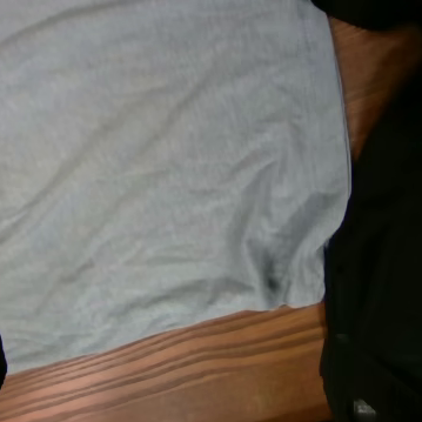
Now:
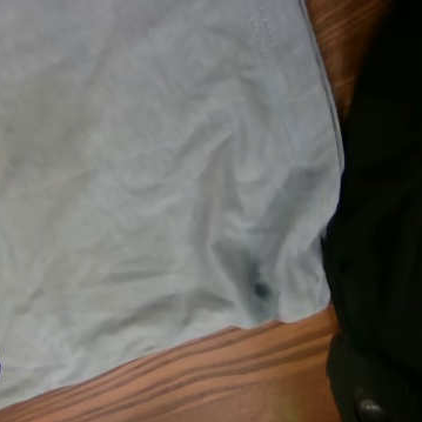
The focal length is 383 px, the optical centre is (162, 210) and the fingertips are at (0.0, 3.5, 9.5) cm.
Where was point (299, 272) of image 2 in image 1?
[307, 270]
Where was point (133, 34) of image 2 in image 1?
[223, 79]
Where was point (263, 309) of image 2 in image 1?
[272, 299]
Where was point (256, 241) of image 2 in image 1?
[277, 244]
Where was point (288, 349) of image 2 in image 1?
[281, 338]
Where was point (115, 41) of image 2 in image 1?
[209, 81]
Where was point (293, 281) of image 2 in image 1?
[302, 276]
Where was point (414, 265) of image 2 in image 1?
[387, 274]
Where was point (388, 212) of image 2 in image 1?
[375, 232]
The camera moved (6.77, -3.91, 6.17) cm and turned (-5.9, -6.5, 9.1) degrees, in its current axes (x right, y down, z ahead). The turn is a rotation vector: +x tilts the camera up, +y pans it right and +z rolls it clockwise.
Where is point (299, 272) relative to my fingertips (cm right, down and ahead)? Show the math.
In image 1: (307, 270)
Lens distortion: small
Without the rotation = (307, 270) rotated by (5.9, 6.5, -9.1) degrees = (363, 204)
Disparity in y = 204 - 272 = -68 px
Pixels from centre = 204 - 210 = -6 px
Depth = (focal length · move down - pixels from centre · move ahead) / disparity = (383 · (-3.91) - (-6) · 6.17) / (-68) = (-1497.53 - (-37.02)) / (-68) = -1460.51 / (-68) = 21.5 cm
Right of the camera = (x - centre x) · depth / focal length = (299 - 162) · 21.5 / 383 = 7.7 cm
Down from the camera = (y - centre y) · depth / focal length = (272 - 210) · 21.5 / 383 = 3.5 cm
From the fingertips = (right, down, depth) - fingertips = (7.7, 3.5, 21.5) - (0.0, 3.5, 9.5) = (7.7, 0.0, 12.0) cm
Is that point where the fingertips would close? no
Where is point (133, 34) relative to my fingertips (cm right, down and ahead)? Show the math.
In image 1: (223, 79)
Lens distortion: small
Without the rotation = (223, 79) rotated by (5.9, 6.5, -9.1) degrees = (246, 17)
Disparity in x = 246 - 133 = 113 px
Pixels from centre = 246 - 162 = 84 px
Depth = (focal length · move right - pixels from centre · move ahead) / disparity = (383 · 6.77 - 84 · 6.17) / 113 = (2592.91 - 518.28) / 113 = 2074.63 / 113 = 18.4 cm
Right of the camera = (x - centre x) · depth / focal length = (133 - 162) · 18.4 / 383 = -1.4 cm
Down from the camera = (y - centre y) · depth / focal length = (34 - 210) · 18.4 / 383 = -8.5 cm
From the fingertips = (right, down, depth) - fingertips = (-1.4, -8.5, 18.4) - (0.0, 3.5, 9.5) = (-1.4, -12.0, 8.9) cm
Is that point where the fingertips would close? no
